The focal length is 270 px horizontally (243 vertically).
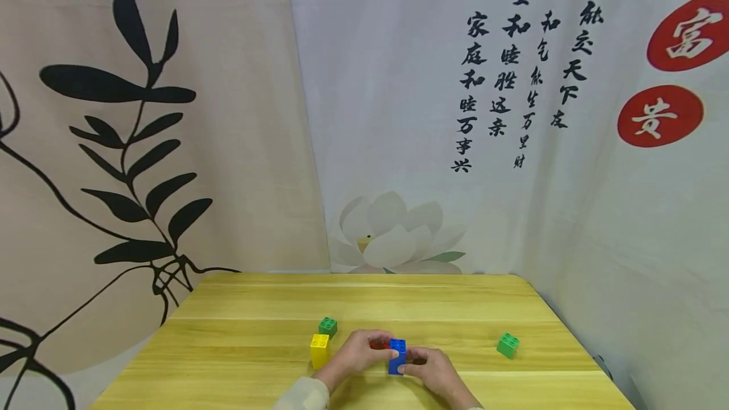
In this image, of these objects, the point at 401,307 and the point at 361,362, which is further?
the point at 401,307

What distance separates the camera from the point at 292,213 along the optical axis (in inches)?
28.94

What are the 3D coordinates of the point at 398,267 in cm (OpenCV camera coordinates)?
(9.1, 21.3, 84.9)

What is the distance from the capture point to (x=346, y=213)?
746 millimetres

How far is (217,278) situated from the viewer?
815mm

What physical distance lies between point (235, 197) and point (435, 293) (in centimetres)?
62.6

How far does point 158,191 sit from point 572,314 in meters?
1.04

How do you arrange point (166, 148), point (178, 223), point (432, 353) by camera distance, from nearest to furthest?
point (432, 353) < point (166, 148) < point (178, 223)

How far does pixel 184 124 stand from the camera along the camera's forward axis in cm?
61.9

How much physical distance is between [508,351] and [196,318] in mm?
738

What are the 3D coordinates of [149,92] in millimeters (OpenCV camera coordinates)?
(-457, -259, 566)

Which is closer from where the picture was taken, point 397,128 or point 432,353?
point 432,353

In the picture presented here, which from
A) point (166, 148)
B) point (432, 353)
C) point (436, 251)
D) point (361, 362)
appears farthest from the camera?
point (436, 251)

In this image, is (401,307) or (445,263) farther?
(445,263)

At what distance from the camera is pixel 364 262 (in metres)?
0.83

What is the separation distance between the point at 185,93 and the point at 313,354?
65.0 centimetres

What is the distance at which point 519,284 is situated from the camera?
2.712 feet

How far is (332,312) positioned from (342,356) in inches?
9.67

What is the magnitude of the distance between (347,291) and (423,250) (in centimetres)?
26.0

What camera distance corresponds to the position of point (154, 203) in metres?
0.65

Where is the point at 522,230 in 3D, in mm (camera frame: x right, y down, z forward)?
(444, 81, 789)

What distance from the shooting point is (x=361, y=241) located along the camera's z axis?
31.44 inches

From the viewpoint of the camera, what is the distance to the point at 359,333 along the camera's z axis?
1.716 feet
